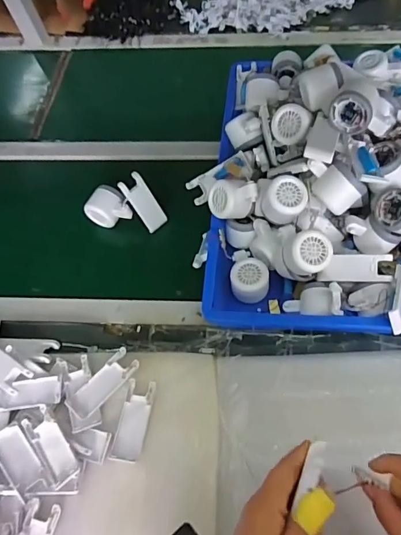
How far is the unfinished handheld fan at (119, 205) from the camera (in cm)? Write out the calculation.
Opposite edges: (119, 181), (152, 233)
Actual size ≈ 10.6 cm
Size in the image = √((152 - 119)² + (233 - 181)²) = 62 px
Focal length ≈ 420 px
Distance = focal length · actual size / size in the image = 420 · 10.6 / 62 = 71.8 cm
